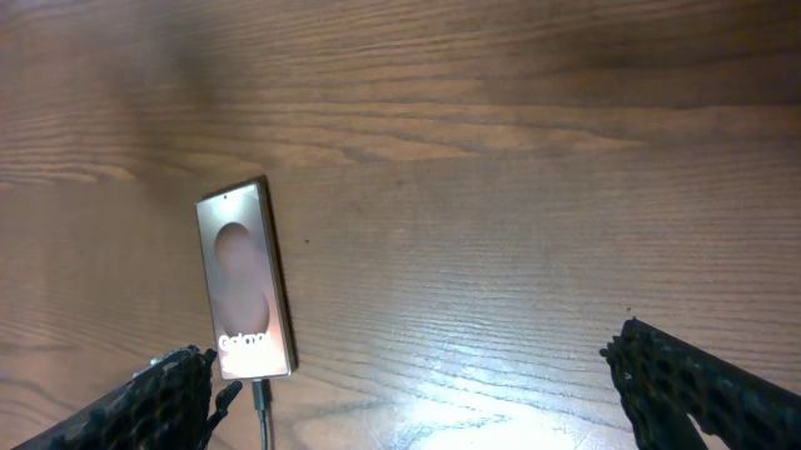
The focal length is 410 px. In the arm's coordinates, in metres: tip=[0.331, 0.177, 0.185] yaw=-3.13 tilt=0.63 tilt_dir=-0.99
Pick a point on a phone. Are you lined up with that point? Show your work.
Phone: pixel (234, 218)
Spot straight below the gripper: (502, 300)
Gap right in the image ≈ -0.221 m
Gap up in the image ≈ 0.062 m
Image right, in the arm's axes = (cos(yaw), sin(yaw)) = (cos(-3.13), sin(-3.13)) = (-1.000, -0.012)
Image up, in the arm's axes = (-sin(yaw), cos(yaw)) = (0.012, -1.000)
Move = gap right × image right + gap up × image up = -0.221 × (-1.000, -0.012) + 0.062 × (0.012, -1.000) = (0.222, -0.059) m
Target = tip + move = (0.331, 0.177) + (0.222, -0.059) = (0.553, 0.118) m
Length of the move = √(0.222² + (-0.059)²) = 0.230 m
Lined up (within 0.02 m)? 0.230 ≥ 0.02, so no
